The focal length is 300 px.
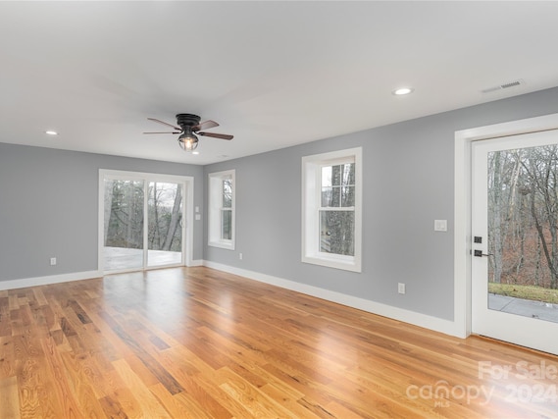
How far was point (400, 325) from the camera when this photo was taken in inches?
143

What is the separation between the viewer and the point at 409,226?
3.75 metres

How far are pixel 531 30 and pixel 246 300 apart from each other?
4.08 meters

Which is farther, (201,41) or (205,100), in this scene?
(205,100)

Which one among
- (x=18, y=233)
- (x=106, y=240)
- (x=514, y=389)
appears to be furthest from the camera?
(x=106, y=240)

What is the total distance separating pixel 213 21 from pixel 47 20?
3.12 ft

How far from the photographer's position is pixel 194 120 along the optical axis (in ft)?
11.0

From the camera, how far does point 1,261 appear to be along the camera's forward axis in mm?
4828

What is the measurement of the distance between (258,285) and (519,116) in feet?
14.0

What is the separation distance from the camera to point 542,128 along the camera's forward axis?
287 cm

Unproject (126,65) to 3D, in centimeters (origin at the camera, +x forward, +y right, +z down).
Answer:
(225, -115, -109)

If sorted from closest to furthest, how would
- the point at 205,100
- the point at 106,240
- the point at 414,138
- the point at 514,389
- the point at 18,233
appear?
1. the point at 514,389
2. the point at 205,100
3. the point at 414,138
4. the point at 18,233
5. the point at 106,240

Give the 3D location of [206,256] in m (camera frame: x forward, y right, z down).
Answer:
(7.24, -1.76, 1.13)

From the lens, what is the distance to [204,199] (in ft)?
24.0

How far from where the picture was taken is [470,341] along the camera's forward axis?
10.5 feet

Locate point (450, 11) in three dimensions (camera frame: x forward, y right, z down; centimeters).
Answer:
(171, 94, -109)

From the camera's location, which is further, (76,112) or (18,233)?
(18,233)

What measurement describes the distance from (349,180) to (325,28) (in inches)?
115

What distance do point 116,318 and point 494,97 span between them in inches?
188

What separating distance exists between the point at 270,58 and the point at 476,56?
1456mm

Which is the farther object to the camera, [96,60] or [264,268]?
[264,268]

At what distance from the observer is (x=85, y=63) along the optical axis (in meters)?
2.20

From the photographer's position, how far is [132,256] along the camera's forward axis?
639 centimetres
